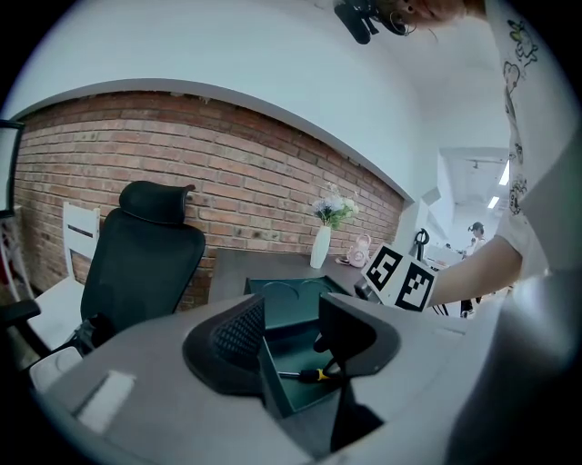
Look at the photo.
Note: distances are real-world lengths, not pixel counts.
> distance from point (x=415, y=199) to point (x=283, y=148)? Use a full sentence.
In the real scene, point (x=415, y=199) and point (x=283, y=148) are separated by 1.432 m, point to point.
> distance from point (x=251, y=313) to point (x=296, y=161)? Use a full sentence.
In the real scene, point (x=251, y=313) and point (x=296, y=161) are separated by 0.732 m, point to point.
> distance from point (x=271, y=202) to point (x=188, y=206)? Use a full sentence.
In the real scene, point (x=271, y=202) and point (x=188, y=206) are separated by 0.386 m, point to point.
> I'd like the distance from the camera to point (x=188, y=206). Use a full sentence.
From the viewpoint of this photo, point (x=188, y=206) is 0.516 m away.
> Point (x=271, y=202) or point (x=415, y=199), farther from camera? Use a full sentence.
Of the two, point (x=271, y=202) and point (x=415, y=199), the farther is point (x=415, y=199).
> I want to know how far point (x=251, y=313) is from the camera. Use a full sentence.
The range from the camera to point (x=251, y=313) is 0.080 m.
